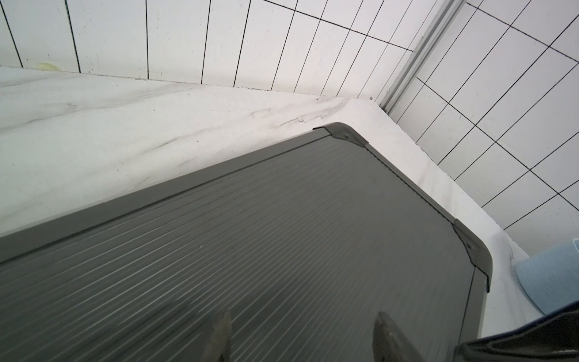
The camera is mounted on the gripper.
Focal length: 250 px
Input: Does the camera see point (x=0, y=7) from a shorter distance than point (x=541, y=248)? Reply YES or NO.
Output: YES.
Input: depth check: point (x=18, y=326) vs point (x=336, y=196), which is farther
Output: point (x=336, y=196)
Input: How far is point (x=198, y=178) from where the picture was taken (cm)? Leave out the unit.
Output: 26.7
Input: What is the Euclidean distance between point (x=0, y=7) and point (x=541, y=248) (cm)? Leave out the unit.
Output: 88.8
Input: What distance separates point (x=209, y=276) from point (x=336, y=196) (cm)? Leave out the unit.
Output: 19.0
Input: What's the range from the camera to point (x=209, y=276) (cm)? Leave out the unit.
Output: 20.0
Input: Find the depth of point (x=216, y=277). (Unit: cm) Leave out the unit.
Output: 20.2
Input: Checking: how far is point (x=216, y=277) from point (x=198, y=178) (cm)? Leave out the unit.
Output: 10.8
